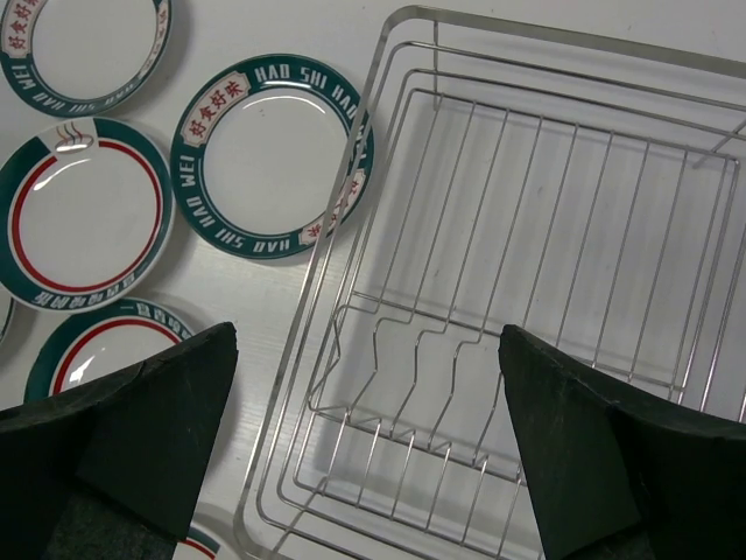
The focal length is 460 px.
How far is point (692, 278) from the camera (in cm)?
37.2
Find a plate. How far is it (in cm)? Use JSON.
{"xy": [262, 133], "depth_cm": 44.6}
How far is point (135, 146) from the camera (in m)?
0.458
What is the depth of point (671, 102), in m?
0.392
